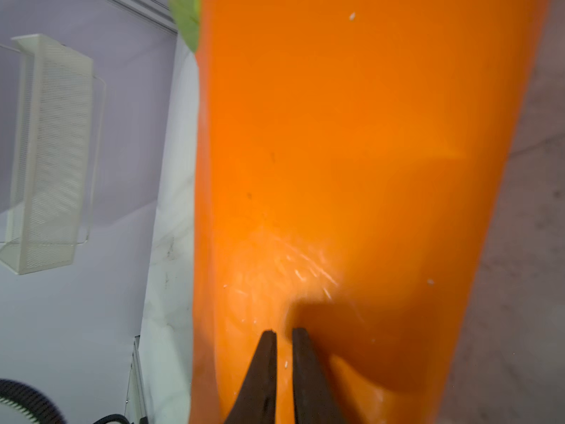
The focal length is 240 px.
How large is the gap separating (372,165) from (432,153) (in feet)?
0.052

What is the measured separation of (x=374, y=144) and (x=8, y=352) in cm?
75.9

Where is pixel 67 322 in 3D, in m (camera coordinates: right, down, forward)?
(-0.472, 0.227, 0.526)

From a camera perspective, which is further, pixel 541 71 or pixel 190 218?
pixel 190 218

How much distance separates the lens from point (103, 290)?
55.4 centimetres

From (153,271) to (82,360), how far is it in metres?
0.282

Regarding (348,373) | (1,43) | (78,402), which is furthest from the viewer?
(78,402)

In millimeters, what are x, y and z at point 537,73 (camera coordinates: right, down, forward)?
(70, -36, 65)

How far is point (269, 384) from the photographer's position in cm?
6.9

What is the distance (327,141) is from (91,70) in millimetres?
481

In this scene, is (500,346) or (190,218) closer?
(500,346)

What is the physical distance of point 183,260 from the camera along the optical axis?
0.342 metres

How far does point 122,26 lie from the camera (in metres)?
0.480

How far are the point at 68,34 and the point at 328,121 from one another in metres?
0.622

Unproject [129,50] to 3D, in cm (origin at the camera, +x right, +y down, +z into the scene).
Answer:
(-32.3, -32.0, 49.4)

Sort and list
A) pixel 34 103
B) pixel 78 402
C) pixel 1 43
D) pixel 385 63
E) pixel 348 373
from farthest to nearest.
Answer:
1. pixel 78 402
2. pixel 1 43
3. pixel 34 103
4. pixel 348 373
5. pixel 385 63

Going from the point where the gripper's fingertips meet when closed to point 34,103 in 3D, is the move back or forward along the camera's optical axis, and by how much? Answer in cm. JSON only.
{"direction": "forward", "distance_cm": 22.7}

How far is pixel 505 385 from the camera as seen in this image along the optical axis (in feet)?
0.242

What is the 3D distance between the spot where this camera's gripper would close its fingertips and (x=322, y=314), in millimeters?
20

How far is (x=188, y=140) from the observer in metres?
0.374

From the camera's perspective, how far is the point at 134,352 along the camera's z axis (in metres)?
0.599

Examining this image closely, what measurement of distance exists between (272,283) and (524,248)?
0.089m

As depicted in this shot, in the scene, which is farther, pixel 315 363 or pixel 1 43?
pixel 1 43

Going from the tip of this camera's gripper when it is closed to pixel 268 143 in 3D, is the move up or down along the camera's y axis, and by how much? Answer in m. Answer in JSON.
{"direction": "up", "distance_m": 0.072}

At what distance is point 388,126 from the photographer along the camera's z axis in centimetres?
6.4

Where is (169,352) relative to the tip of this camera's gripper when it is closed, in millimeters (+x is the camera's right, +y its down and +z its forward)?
(-170, 150, 269)

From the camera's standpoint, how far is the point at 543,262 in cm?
6.8
